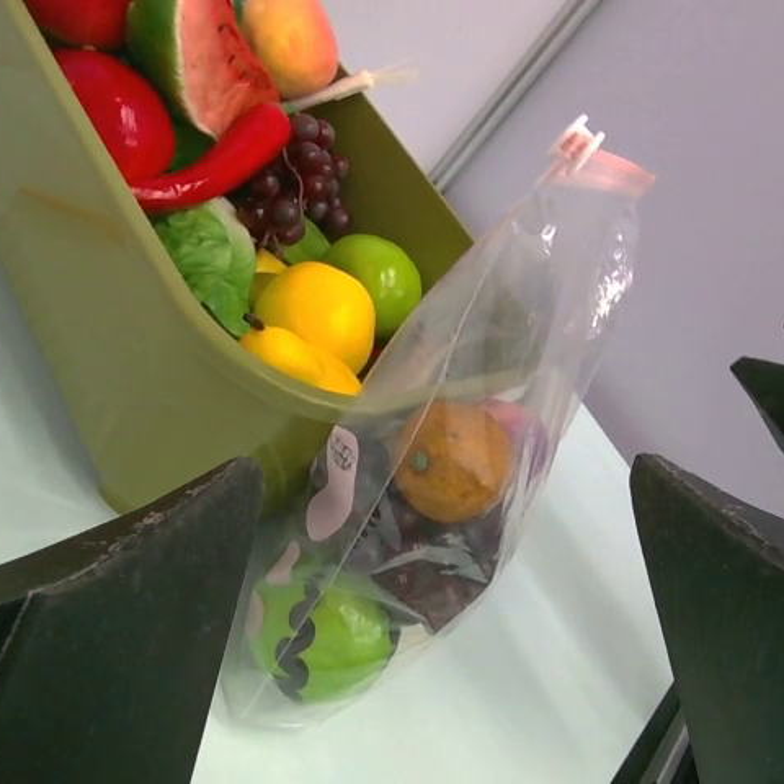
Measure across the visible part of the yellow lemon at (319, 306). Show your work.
Physical size ≈ 7.0 cm
Edges: (271, 280), (373, 336)
Size in pixels = √((373 − 271)² + (336 − 280)²) = 116 px
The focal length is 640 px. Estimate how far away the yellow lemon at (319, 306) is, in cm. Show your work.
Depth = focal length × physical size / size in pixels = 640 × 7.0 / 116 = 38.6 cm
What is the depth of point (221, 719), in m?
0.315
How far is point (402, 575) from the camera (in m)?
0.290
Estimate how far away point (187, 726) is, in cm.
10.8
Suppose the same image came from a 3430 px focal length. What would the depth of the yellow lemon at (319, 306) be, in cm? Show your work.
Depth = focal length × physical size / size in pixels = 3430 × 7.0 / 116 = 207.0 cm
